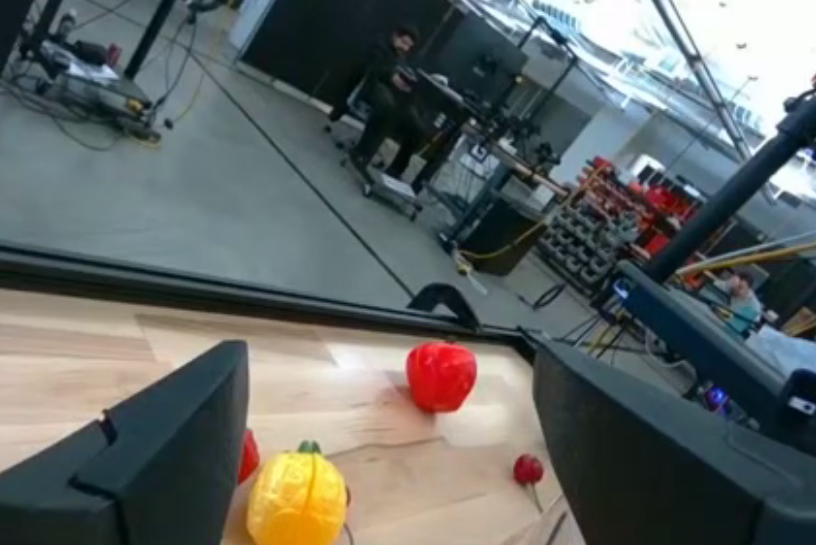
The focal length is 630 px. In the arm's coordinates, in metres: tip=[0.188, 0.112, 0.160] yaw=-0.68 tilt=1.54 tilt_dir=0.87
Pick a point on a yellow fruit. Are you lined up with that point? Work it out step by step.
Yellow fruit: pixel (299, 495)
Where the gripper would land if lowered vertically: below the picture
Gap right in the picture: about 0.054 m
Gap up in the picture: about 0.126 m
Picture right, in the arm's axes = (cos(yaw), sin(yaw)) = (cos(-0.68), sin(-0.68)) = (0.778, -0.629)
Picture up, in the arm's axes = (-sin(yaw), cos(yaw)) = (0.629, 0.778)
Move = gap right * picture right + gap up * picture up = 0.054 * (0.778, -0.629) + 0.126 * (0.629, 0.778) = (0.121, 0.064) m
Goal = tip + move = (0.188, 0.112) + (0.121, 0.064) = (0.309, 0.176) m
Distance to move = sqrt(0.121^2 + 0.064^2) = 0.137 m
Lined up (within 0.02 m)? 0.137 >= 0.02, so no
